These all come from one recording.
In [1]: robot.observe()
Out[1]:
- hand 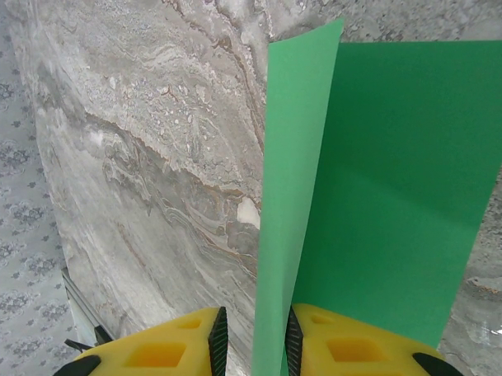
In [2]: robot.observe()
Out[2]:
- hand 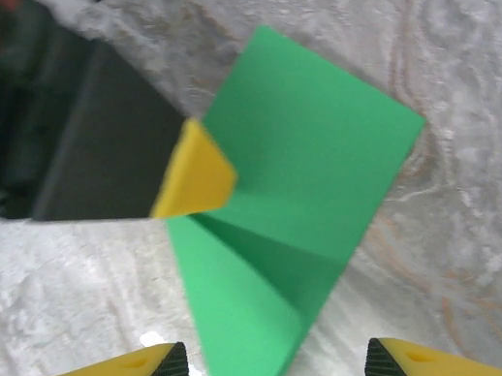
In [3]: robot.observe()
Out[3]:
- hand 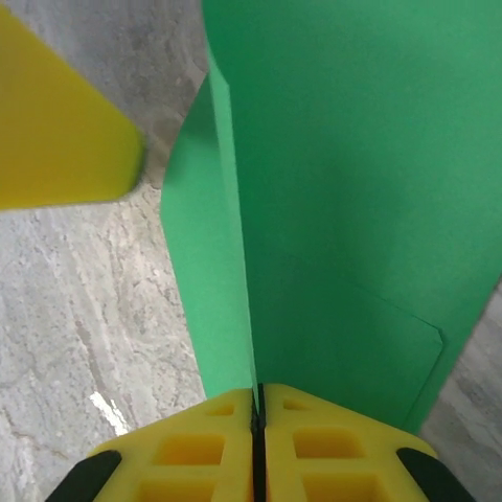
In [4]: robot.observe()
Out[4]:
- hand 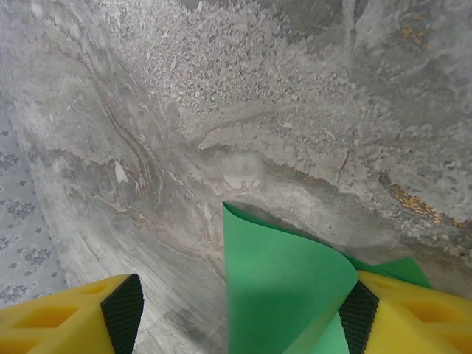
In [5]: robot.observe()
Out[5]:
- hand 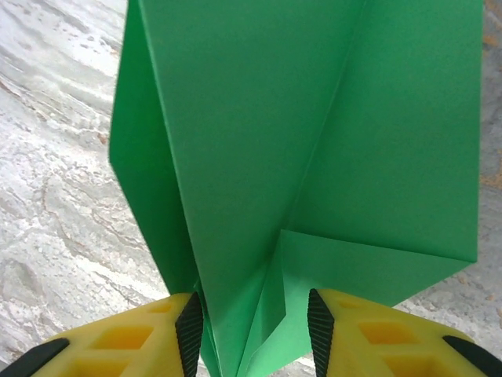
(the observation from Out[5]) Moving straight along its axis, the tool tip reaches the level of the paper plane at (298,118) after 1.1 centimeters.
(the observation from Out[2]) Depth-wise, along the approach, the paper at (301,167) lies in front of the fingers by 13.1 centimeters.
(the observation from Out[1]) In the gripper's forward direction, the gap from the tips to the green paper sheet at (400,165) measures 3.6 centimeters.
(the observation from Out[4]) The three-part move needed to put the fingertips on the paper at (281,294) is 1.8 centimeters right, 2.4 centimeters down and 1.8 centimeters forward.
